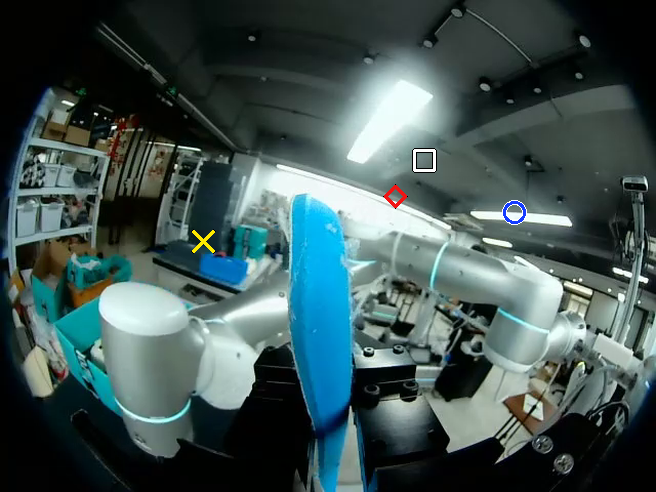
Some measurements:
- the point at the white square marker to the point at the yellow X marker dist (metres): 3.05
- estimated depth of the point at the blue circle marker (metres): 2.85
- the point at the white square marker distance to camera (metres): 2.84
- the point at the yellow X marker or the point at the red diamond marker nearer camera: point at the yellow X marker
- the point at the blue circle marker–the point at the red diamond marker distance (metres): 2.49
